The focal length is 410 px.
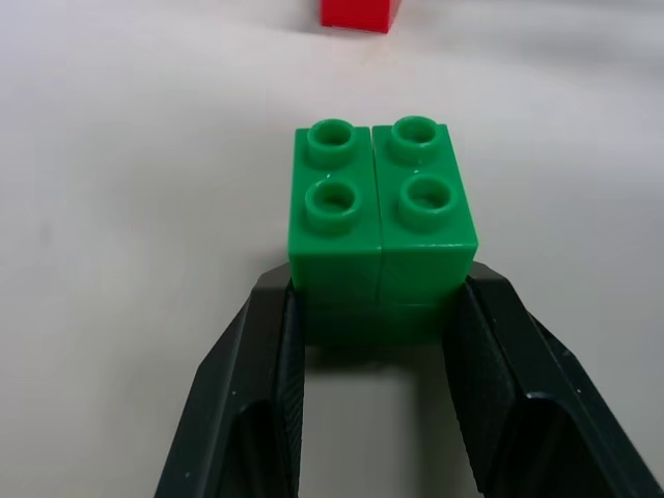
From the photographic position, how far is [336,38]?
0.180m

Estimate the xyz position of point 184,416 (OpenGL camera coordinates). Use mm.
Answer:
(-22, -25, -60)

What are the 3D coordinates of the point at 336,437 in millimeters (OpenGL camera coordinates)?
(1, -38, -83)

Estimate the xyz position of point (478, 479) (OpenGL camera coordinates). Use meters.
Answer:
(0.026, -0.041, -0.072)

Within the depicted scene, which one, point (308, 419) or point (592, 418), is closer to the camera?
point (592, 418)

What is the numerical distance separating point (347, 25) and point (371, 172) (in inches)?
4.92

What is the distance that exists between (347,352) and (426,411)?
20 millimetres

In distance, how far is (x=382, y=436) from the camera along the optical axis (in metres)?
0.083

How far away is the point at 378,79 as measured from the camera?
6.36 inches

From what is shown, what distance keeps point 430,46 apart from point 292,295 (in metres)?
0.143

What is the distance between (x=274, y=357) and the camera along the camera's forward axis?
2.52 inches

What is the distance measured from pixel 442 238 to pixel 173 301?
6.8 cm

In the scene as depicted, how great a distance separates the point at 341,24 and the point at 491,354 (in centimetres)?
16.1

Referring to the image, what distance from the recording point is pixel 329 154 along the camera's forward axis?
0.268 feet

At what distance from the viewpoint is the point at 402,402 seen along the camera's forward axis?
0.278ft

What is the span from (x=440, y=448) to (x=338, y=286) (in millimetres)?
38

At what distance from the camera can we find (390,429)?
8.3cm

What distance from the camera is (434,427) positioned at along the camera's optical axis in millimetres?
82

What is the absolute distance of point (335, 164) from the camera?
0.083 metres

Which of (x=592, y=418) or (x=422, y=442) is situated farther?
(x=422, y=442)

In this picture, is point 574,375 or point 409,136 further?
point 409,136
